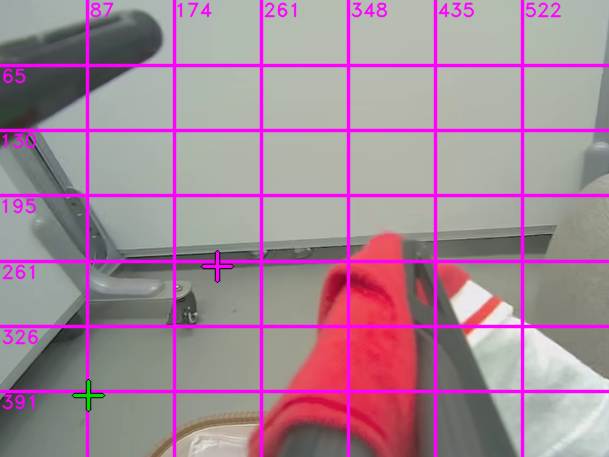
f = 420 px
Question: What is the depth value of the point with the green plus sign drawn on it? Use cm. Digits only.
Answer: 77.7

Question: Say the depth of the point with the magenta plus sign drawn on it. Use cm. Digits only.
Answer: 98.0

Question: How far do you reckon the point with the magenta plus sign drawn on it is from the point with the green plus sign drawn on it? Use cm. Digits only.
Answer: 33.1

